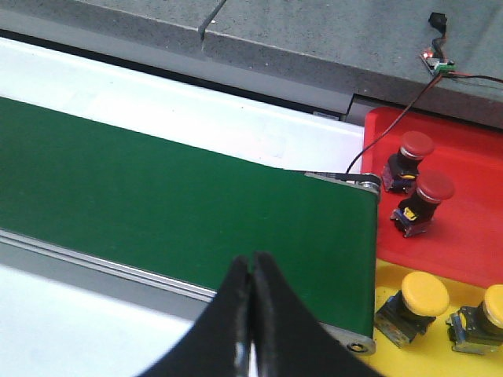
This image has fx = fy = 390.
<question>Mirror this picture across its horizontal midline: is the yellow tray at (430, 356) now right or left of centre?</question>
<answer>right</answer>
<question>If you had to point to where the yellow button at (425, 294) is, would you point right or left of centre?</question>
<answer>right</answer>
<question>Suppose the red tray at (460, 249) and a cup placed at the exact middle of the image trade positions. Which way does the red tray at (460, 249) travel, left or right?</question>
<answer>left</answer>
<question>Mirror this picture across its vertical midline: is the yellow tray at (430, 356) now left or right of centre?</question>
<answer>left</answer>
